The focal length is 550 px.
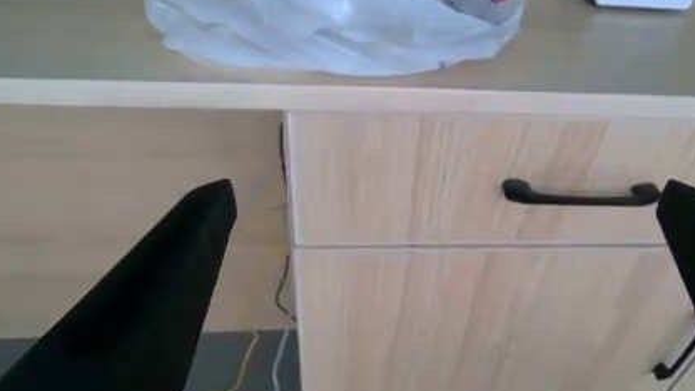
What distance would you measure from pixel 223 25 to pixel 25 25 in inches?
6.52

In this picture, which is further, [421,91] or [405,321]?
[405,321]

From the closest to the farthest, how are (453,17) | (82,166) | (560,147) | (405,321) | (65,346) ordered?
(65,346) → (453,17) → (560,147) → (405,321) → (82,166)

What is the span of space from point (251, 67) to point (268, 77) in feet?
0.045

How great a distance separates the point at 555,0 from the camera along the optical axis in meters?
0.472

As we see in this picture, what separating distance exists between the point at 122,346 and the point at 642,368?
645mm

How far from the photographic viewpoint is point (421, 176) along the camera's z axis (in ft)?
1.288

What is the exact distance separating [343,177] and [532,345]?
0.295 m

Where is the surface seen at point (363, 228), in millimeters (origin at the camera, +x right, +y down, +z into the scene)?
(14, 26, 429)

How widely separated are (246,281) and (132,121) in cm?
39.9

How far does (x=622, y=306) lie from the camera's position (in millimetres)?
503

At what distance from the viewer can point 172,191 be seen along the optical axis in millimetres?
982

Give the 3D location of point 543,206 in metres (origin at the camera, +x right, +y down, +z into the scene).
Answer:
(0.154, 0.008, 0.412)

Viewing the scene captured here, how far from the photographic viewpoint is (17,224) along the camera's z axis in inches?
40.49

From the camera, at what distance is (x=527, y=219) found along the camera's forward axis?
1.384 ft

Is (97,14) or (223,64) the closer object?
(223,64)

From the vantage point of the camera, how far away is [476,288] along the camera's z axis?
18.79 inches

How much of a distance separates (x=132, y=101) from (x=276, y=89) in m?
0.088

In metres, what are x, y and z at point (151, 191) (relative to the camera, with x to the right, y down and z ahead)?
(-0.330, -0.006, 0.979)

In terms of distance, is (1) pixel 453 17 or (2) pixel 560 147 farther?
(2) pixel 560 147

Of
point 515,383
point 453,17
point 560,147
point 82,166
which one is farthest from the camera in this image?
point 82,166

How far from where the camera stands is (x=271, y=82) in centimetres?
34.6

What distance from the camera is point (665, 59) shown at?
391 mm
